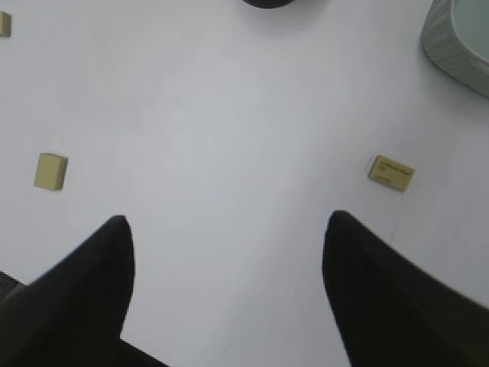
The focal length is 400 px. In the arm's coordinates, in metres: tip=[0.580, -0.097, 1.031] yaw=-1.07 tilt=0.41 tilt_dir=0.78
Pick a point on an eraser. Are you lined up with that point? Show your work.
Eraser: pixel (391, 173)
Going straight down, the gripper lands at: (257, 178)
Error right in the image ≈ 0.116 m
Error up in the image ≈ 0.006 m
Image right, in the arm's axes = (cos(yaw), sin(yaw)) = (cos(-1.07), sin(-1.07)) = (0.480, -0.877)
Image up, in the arm's axes = (-sin(yaw), cos(yaw)) = (0.877, 0.480)
Move = error right × image right + error up × image up = 0.116 × (0.480, -0.877) + 0.006 × (0.877, 0.480) = (0.061, -0.099) m
New position = tip + move = (0.580, -0.097) + (0.061, -0.099) = (0.641, -0.196) m
Length of the move = √(0.061² + (-0.099)²) = 0.116 m
Lined up (within 0.02 m)? 0.116 ≥ 0.02, so no
